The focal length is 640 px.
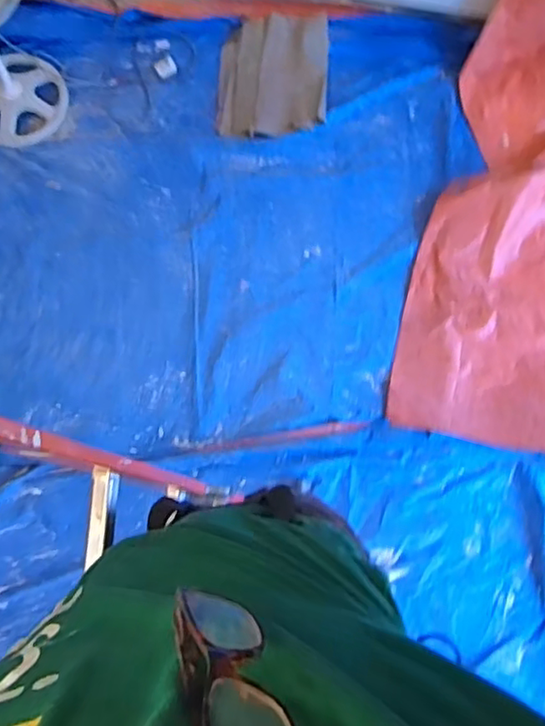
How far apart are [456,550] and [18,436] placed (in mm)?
2018

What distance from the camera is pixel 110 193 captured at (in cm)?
260.8

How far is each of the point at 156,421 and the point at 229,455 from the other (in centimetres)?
30.4

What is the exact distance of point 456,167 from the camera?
274.1cm

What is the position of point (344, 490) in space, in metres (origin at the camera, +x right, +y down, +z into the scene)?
(0.264, 0.470, 2.351)

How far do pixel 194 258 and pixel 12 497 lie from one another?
1140mm

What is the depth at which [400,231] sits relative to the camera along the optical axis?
2.628 metres

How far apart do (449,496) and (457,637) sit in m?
0.480

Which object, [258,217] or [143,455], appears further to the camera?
[258,217]

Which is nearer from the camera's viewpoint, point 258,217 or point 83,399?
point 83,399

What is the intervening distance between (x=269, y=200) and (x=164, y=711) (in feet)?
8.288

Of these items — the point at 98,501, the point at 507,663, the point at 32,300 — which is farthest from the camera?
the point at 32,300

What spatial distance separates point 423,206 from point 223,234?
2.729 ft

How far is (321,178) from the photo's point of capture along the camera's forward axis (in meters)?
2.679

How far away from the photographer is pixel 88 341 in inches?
96.57

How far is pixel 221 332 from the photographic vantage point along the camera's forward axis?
249.3 cm

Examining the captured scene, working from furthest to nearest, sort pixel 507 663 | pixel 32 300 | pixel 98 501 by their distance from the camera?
1. pixel 32 300
2. pixel 507 663
3. pixel 98 501

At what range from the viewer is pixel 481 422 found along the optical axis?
97.16 inches

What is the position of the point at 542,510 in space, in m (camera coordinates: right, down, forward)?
(0.974, 0.531, 2.314)

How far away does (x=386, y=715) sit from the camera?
266 mm

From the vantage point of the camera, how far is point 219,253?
8.445ft

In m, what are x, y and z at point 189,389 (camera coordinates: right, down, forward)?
(-0.317, 0.100, 2.430)
